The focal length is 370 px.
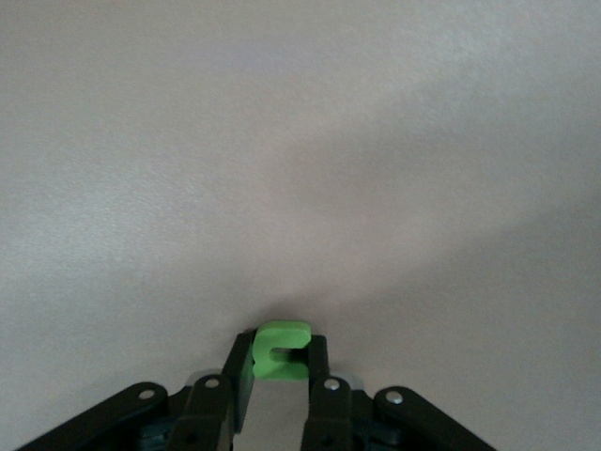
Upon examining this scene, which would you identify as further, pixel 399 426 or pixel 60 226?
pixel 60 226

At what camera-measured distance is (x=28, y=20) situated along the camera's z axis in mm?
142

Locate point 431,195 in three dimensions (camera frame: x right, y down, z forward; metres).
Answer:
(0.052, -0.014, 0.147)

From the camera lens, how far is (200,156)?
0.482 feet

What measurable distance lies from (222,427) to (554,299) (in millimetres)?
141

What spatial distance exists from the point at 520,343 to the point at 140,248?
0.166 m

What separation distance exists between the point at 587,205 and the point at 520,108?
48 mm

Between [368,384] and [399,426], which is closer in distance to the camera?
[399,426]

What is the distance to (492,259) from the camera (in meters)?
0.150

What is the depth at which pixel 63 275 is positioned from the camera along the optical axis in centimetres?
15.5

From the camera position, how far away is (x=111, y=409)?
0.333 ft

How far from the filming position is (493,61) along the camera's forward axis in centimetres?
13.9

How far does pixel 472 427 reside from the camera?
0.159 meters

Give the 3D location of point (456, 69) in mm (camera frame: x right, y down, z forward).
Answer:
(59, -62, 140)

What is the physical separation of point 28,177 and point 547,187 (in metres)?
0.213

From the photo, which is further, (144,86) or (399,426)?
(144,86)

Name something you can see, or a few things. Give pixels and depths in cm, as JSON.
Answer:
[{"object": "small green letter", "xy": [281, 347], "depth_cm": 14.8}]

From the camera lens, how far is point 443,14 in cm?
13.8
